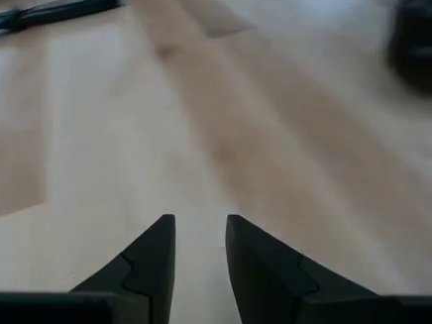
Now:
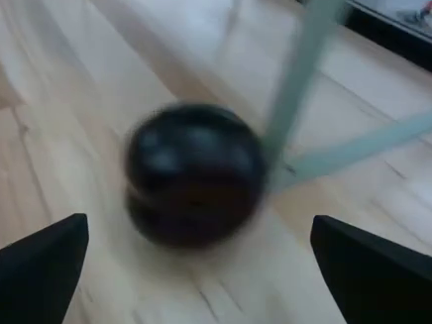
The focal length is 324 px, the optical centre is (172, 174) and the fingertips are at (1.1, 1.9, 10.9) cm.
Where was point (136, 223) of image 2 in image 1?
[399, 73]
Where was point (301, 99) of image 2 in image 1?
out of view
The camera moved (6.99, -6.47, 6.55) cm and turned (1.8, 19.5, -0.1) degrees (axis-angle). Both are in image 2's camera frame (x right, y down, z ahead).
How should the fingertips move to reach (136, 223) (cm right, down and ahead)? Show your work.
Match in image 1: (399, 73)
Lens distortion: small
Without the rotation = (399, 73) rotated by (-1.8, -19.5, 0.1) degrees = (261, 99)
Shift in x = 261 - 136 = 125 px
Pixels from centre = 261 - 172 = 89 px
Depth = (focal length * move right - pixels from centre * move ahead) / shift = (324 * 6.99 - 89 * 6.55) / 125 = (2264.76 - 582.95) / 125 = 1681.81 / 125 = 13.5 cm
Right of the camera = (x - centre x) * depth / focal length = (136 - 172) * 13.5 / 324 = -1.5 cm
Down from the camera = (y - centre y) * depth / focal length = (223 - 174) * 13.5 / 324 = 2.0 cm
From the fingertips = (right, down, depth) - fingertips = (-1.5, 2.0, 13.5) - (1.1, 1.9, 10.9) = (-2.6, 0.1, 2.6) cm
If I closed now, would that point be between the fingertips? no
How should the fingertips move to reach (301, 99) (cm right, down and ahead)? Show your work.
Match in image 1: out of view, so can't triangulate
Depth by eye ≈ 12.6 cm
Right of the camera = (x - centre x) * depth / focal length = (301 - 172) * 12.6 / 324 = 5.0 cm
Down from the camera = (y - centre y) * depth / focal length = (99 - 174) * 12.6 / 324 = -2.9 cm
From the fingertips = (right, down, depth) - fingertips = (5.0, -2.9, 12.6) - (1.1, 1.9, 10.9) = (3.9, -4.8, 1.7) cm
If I closed now, would that point be between the fingertips? no
